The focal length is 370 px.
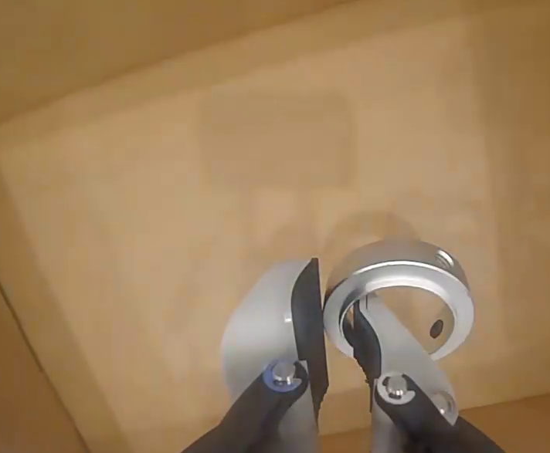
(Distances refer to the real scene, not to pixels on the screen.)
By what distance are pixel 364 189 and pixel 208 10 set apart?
93mm

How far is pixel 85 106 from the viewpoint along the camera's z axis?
7.75 inches

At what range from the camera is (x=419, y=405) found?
0.257 feet

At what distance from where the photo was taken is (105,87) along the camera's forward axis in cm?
19.4

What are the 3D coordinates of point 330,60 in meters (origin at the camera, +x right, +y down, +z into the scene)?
(0.024, -0.071, 0.170)

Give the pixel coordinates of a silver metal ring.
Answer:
(407, 287)

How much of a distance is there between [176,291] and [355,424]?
12.0 centimetres

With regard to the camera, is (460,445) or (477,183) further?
(477,183)

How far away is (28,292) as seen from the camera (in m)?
0.217

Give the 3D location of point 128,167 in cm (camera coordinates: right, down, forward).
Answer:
(-6.8, -2.7, 19.6)

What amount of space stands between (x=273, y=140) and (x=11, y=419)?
0.631ft

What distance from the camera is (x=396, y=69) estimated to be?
164 mm

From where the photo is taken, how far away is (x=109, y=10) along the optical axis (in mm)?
155

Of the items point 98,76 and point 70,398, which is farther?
point 70,398

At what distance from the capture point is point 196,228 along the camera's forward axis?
19.2 centimetres

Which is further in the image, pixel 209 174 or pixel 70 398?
pixel 70 398

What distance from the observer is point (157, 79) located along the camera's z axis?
0.617 ft

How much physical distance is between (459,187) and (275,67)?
0.317 ft
